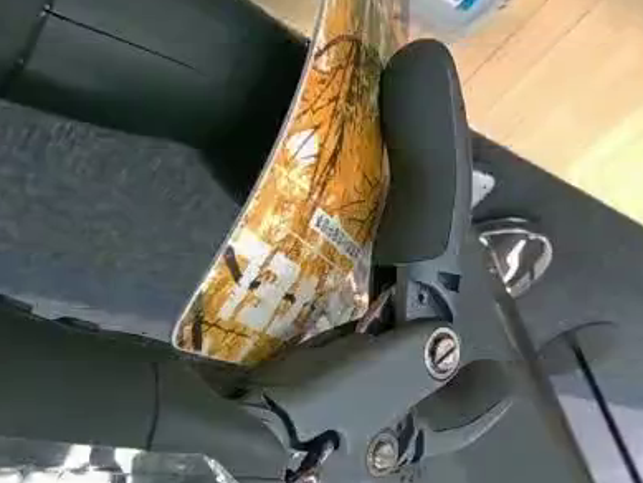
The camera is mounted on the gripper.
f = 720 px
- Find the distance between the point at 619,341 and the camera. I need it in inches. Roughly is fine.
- Approximately 85 inches.
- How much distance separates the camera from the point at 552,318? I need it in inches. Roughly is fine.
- 77 inches, roughly.
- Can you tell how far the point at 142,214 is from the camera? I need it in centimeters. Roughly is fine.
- Maybe 132 centimeters.
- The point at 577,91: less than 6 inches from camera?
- no
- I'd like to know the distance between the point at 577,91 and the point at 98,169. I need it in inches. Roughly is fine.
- Around 42 inches, point to point.
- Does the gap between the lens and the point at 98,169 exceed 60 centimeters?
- yes
